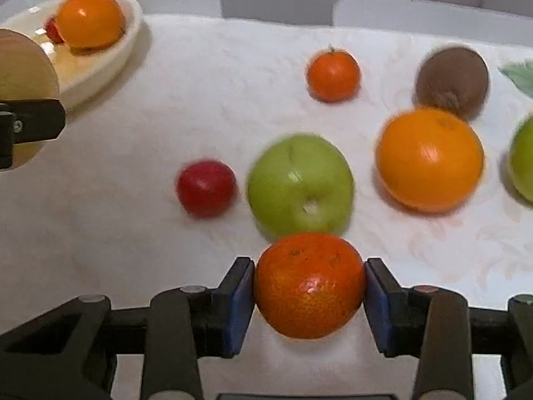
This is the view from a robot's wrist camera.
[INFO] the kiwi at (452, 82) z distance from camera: 272 mm
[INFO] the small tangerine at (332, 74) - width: 37 mm
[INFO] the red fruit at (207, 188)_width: 32 mm
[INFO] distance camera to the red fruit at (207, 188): 235 mm
